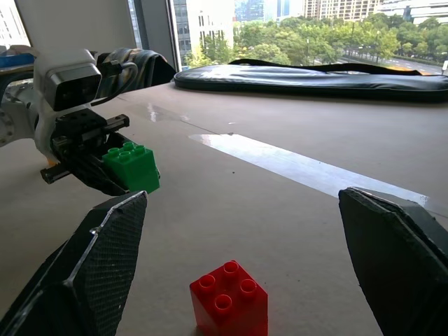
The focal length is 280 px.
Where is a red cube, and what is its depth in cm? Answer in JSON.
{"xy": [229, 301], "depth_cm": 13.6}
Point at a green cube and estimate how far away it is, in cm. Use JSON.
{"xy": [133, 164], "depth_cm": 23.2}
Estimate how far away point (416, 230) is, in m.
0.07
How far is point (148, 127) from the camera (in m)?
0.50
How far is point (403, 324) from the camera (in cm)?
6.6
